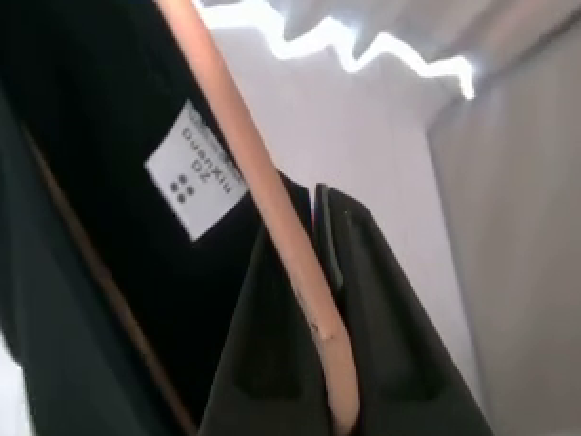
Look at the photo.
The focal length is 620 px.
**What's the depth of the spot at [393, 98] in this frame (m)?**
I'd say 1.64 m.

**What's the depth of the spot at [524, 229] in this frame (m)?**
I'd say 1.36 m.

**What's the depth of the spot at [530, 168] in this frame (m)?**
I'd say 1.36 m.

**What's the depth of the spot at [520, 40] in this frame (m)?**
I'd say 1.67 m.

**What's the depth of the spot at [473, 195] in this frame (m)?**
I'd say 1.50 m.

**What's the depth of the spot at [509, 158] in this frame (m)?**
I'd say 1.41 m.

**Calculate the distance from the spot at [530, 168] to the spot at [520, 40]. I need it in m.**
Approximately 0.48 m.

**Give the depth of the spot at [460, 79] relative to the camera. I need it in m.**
It's roughly 1.75 m from the lens.

